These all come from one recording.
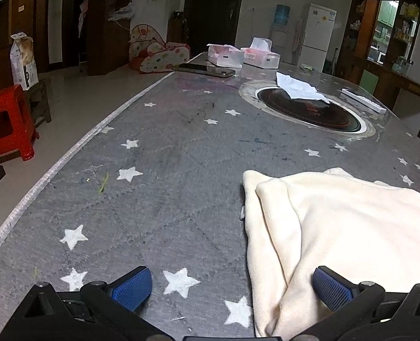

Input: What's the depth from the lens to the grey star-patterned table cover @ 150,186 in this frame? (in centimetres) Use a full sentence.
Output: The distance between the lens and the grey star-patterned table cover @ 150,186 is 23.9cm.
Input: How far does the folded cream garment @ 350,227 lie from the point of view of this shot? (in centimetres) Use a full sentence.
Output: The distance from the camera to the folded cream garment @ 350,227 is 17.5cm.
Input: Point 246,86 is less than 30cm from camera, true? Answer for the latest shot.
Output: no
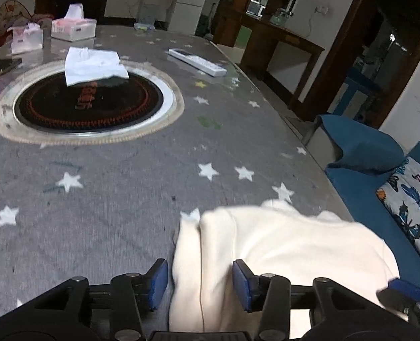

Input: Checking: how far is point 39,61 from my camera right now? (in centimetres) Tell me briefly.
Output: Point 39,61 has a depth from the camera of 40.7cm.
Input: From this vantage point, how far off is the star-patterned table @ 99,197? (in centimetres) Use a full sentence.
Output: The camera sees the star-patterned table @ 99,197 at a depth of 20.6cm.
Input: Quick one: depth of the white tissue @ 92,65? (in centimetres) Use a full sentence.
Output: Along the camera's viewing axis, the white tissue @ 92,65 is 42.0cm out.
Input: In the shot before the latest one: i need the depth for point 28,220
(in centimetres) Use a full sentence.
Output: From where the picture was taken, point 28,220 is about 18.8cm away.
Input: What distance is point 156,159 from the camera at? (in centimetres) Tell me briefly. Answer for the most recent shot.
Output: From the lens, point 156,159 is about 26.5cm away.
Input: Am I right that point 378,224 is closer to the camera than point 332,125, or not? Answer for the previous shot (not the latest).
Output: yes
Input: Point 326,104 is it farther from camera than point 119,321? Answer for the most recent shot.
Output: yes
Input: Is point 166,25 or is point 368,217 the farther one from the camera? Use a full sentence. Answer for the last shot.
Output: Measured from the camera, the farther of point 166,25 and point 368,217 is point 166,25.
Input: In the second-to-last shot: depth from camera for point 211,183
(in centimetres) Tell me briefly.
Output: The z-distance from the camera to point 211,183 is 24.9cm.
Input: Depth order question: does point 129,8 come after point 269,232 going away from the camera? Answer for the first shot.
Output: yes
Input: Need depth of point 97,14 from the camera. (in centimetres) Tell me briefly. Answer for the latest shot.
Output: From the lens, point 97,14 is about 350.3cm away.
